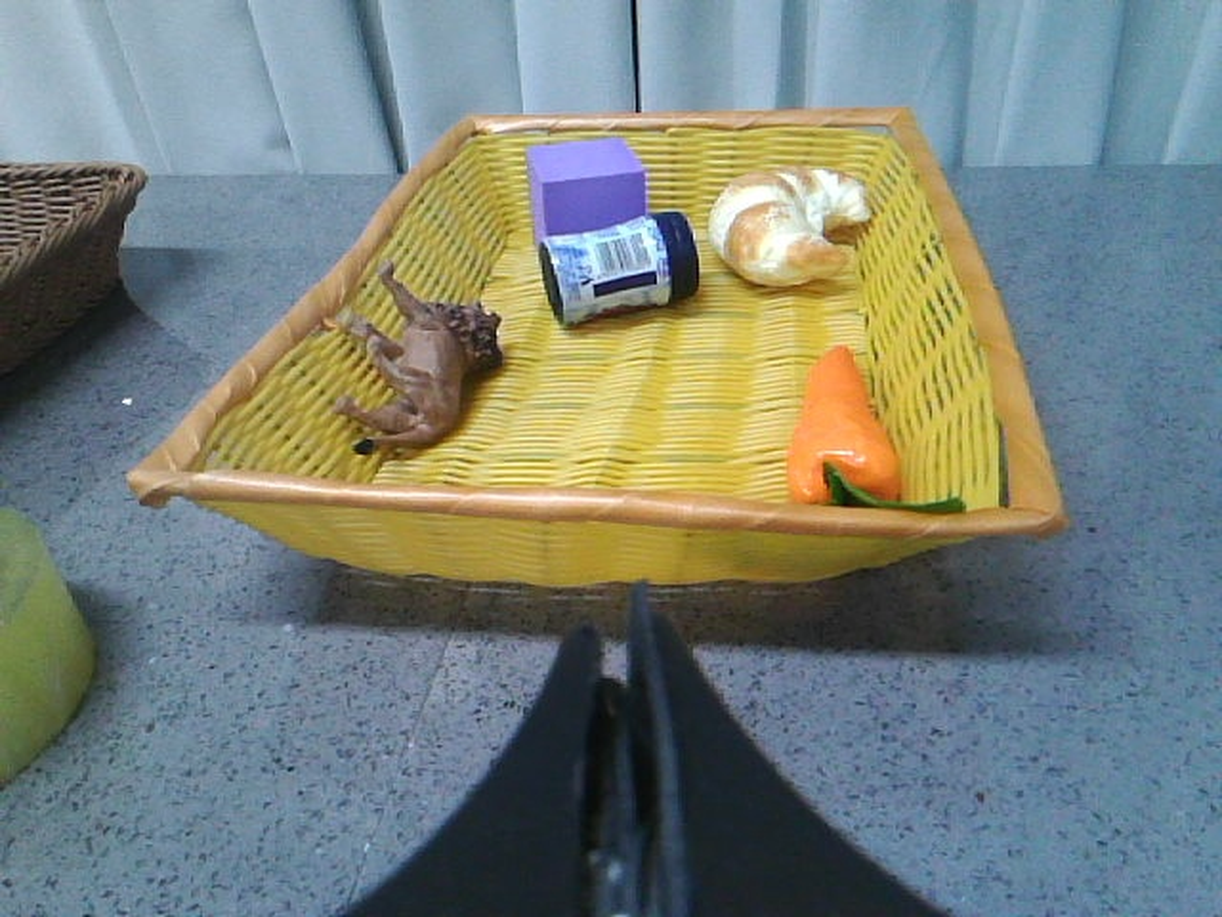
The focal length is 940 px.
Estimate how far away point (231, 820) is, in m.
0.29
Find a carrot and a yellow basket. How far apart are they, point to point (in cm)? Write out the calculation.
Carrot: pixel (837, 430), depth ≈ 34.6 cm
Yellow basket: pixel (617, 453), depth ≈ 40.8 cm
Difference in the image plane ≈ 8.0 cm
Depth difference = 40.8 - 34.6 = 6.2 cm
Straight-line distance = √(difference in the image plane² + depth difference²) = √(8.0² + 6.2²) = 10.1 cm
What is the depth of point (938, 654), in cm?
32.2
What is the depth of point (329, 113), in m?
0.74
